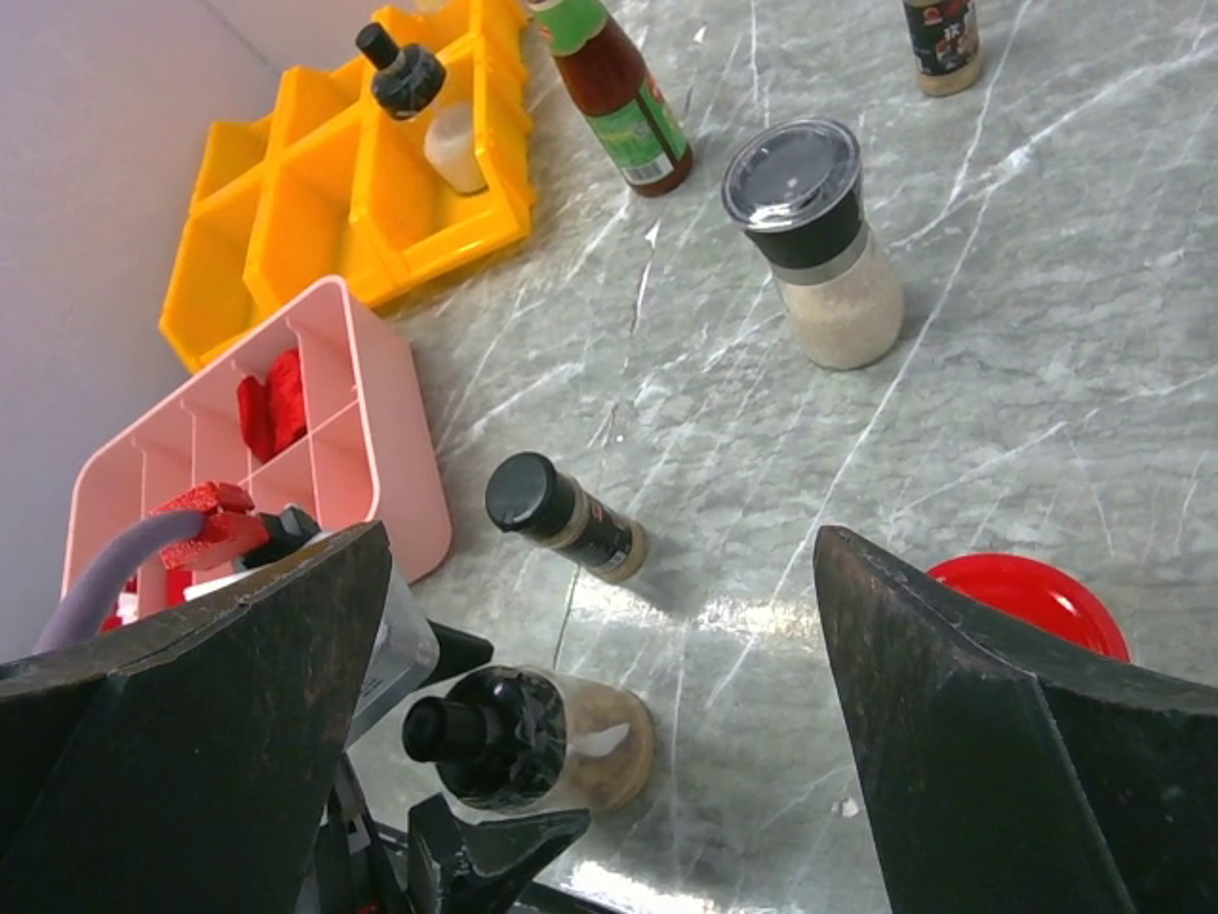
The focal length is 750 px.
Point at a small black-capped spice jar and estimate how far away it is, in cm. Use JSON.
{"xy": [535, 503], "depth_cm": 35.3}
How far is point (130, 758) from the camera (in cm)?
7.5
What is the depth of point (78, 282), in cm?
70.7
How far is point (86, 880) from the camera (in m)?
0.072
